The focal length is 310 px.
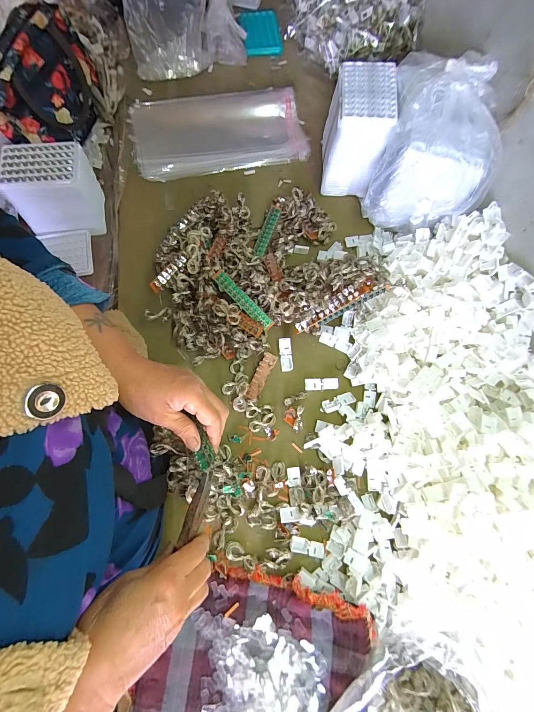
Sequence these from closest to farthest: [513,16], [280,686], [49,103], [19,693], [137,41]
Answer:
[19,693]
[280,686]
[513,16]
[49,103]
[137,41]

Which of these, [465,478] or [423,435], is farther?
[423,435]

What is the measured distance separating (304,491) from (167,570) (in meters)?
0.245

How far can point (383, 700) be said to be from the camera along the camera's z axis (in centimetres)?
38.9

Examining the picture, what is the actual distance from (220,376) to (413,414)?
1.014 feet

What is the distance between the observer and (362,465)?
47.7 centimetres

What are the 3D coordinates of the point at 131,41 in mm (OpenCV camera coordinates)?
(-277, -645, 631)

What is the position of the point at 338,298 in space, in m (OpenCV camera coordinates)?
(0.110, -0.089, 0.479)

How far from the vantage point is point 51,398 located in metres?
0.204

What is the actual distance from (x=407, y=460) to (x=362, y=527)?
11.7cm

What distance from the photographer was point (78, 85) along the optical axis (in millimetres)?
601

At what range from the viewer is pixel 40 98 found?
55.6 centimetres

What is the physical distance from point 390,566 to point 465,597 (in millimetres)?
94

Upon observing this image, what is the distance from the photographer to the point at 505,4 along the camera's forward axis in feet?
1.555

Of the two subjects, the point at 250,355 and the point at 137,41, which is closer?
the point at 250,355

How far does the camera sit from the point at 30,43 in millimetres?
527

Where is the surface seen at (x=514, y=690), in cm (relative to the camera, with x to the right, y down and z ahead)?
(30.8, 41.7, 38.4)

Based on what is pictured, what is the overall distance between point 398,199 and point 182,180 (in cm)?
40.7

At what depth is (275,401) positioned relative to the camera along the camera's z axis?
0.507m

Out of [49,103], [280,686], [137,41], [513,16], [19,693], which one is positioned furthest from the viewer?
[137,41]

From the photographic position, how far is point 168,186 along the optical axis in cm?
60.6

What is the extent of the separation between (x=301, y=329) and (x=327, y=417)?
149mm

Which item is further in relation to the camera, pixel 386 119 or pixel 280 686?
pixel 386 119
